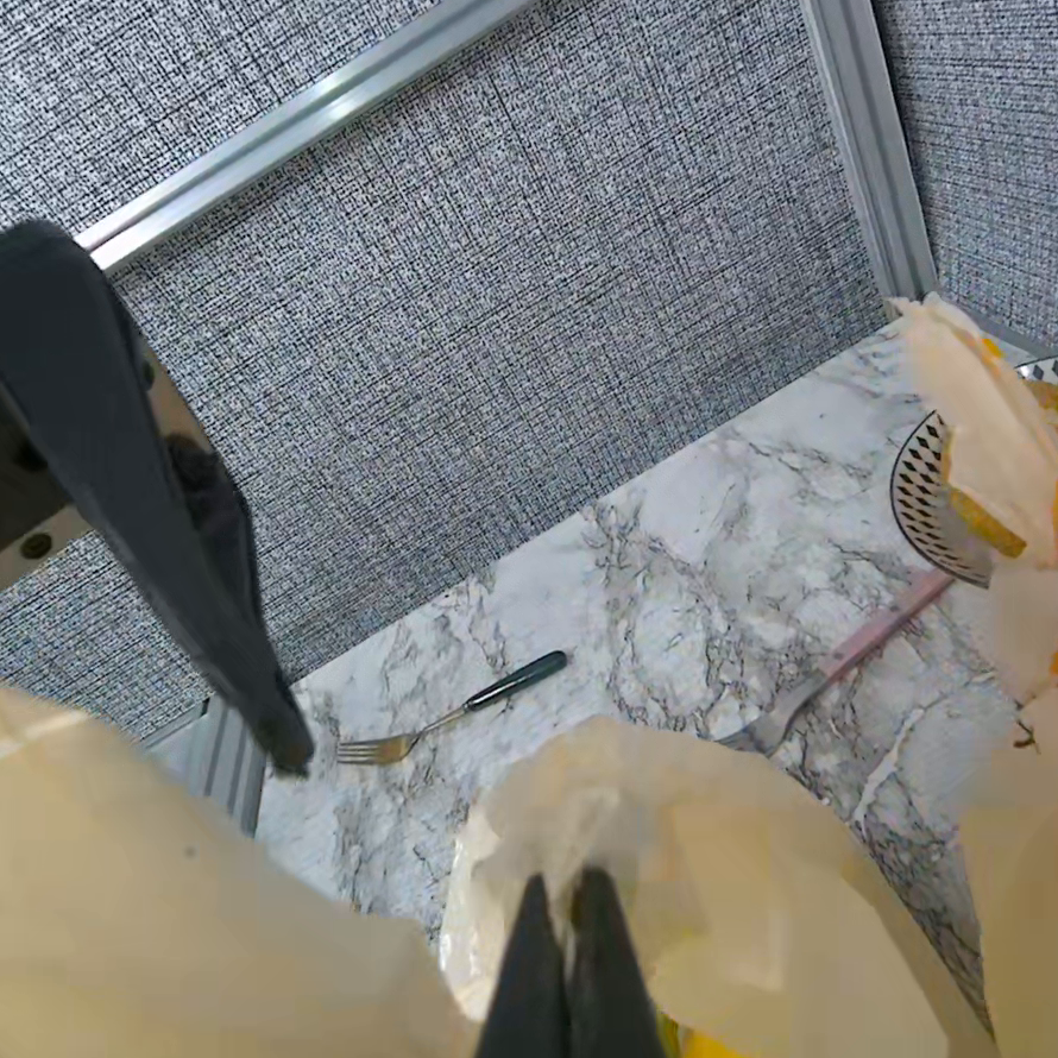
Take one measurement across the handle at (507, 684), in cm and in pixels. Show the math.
True size ≈ 9.1 cm
Opposite edges: (464, 706), (567, 655)
Size in the image = √((567 − 464)² + (706 − 655)²) = 115 px
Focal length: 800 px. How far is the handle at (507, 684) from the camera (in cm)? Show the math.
Depth = focal length × true size ÷ size in the image = 800 × 9.1 ÷ 115 = 63.3 cm
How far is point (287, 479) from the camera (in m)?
0.764
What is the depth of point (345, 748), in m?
0.659
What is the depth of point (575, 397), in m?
0.793
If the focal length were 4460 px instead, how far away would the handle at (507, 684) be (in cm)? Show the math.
Depth = focal length × true size ÷ size in the image = 4460 × 9.1 ÷ 115 = 352.9 cm
